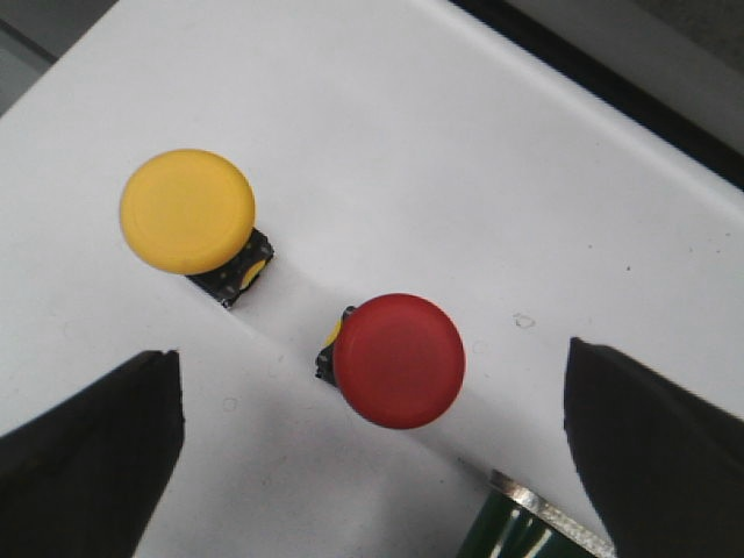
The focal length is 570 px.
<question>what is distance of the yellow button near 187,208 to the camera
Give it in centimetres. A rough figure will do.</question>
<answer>17 cm</answer>
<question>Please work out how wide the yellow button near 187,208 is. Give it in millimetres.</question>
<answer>38 mm</answer>
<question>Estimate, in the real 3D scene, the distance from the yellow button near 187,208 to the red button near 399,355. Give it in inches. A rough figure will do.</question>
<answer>3 in</answer>
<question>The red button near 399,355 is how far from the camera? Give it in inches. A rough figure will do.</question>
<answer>6 in</answer>
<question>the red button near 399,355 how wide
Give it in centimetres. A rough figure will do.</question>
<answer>4 cm</answer>
